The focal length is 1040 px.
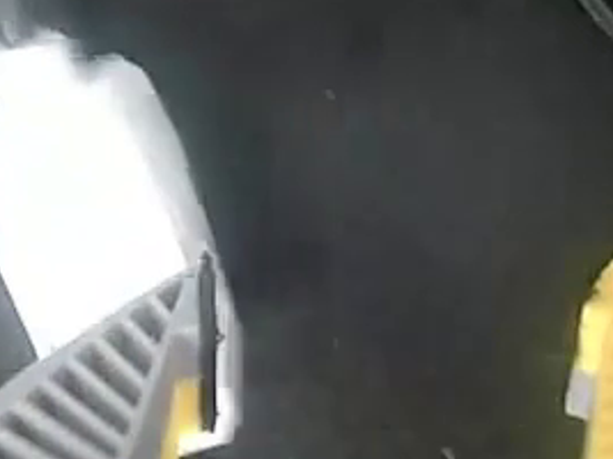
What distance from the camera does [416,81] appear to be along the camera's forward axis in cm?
14.6

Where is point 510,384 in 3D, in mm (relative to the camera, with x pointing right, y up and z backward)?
(33, -25, -173)

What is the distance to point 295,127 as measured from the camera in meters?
0.15

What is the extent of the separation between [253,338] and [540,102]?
0.191 ft

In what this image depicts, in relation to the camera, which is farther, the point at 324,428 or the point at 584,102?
the point at 324,428

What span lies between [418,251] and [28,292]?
0.06m

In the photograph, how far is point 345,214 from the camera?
0.16 metres

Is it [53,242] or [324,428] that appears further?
[324,428]

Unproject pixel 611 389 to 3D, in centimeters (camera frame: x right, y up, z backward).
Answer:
(3.1, -1.6, -10.8)

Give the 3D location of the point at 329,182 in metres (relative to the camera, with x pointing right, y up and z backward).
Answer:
(0.003, 0.007, -0.154)

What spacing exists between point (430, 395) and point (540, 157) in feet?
0.15

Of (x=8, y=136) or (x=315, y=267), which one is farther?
(x=315, y=267)

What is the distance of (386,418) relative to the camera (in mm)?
176

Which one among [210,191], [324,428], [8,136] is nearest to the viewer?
[8,136]

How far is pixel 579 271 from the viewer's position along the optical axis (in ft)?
0.53

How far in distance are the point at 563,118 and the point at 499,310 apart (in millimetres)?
34

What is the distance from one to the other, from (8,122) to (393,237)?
59 millimetres

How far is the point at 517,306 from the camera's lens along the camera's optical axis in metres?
0.17

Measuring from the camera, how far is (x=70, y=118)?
130 mm

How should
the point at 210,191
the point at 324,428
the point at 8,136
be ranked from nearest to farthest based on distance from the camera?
the point at 8,136 → the point at 210,191 → the point at 324,428

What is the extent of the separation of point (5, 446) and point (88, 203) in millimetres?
43

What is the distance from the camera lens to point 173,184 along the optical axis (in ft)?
0.46

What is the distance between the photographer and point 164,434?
108 mm
